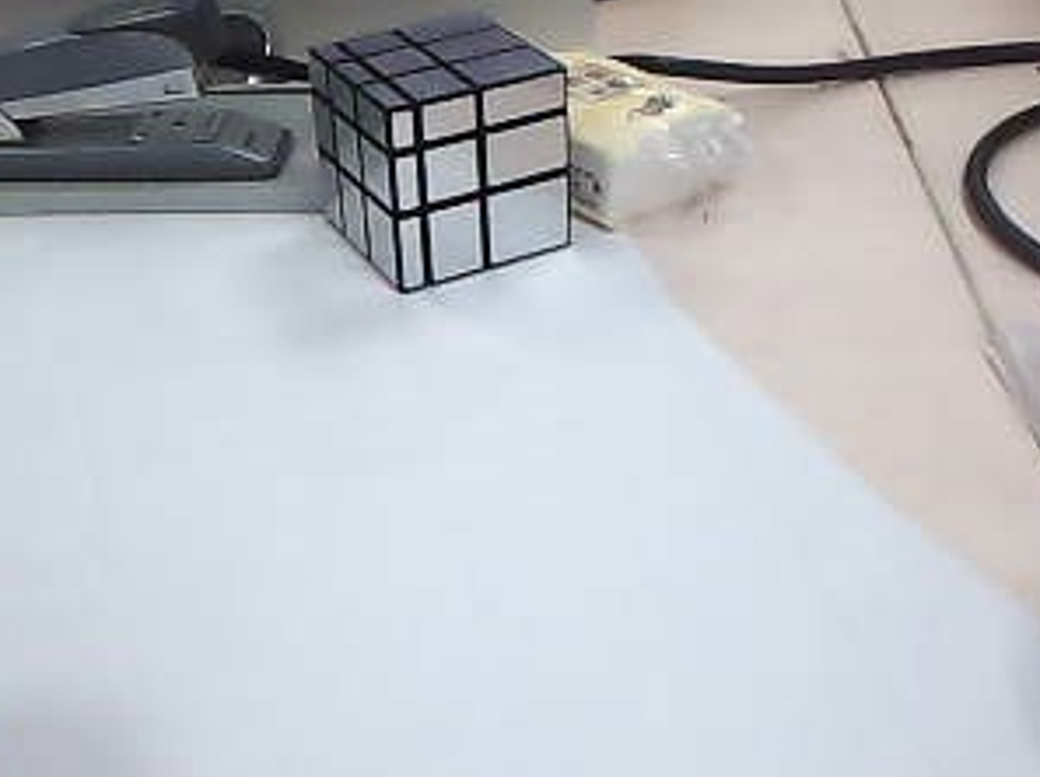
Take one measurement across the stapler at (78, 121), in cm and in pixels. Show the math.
Real span ≈ 5.3 cm
Endpoints: (78, 15), (78, 180)
Apparent span = 180 − 15 = 165 px
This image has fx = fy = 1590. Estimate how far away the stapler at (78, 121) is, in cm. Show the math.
Depth = focal length × real span / apparent span = 1590 × 5.3 / 165 = 51.1 cm
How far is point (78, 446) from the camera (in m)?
0.401
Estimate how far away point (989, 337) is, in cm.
43.0
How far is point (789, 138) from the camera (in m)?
0.542
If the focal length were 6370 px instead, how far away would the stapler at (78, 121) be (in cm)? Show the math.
Depth = focal length × real span / apparent span = 6370 × 5.3 / 165 = 204.6 cm
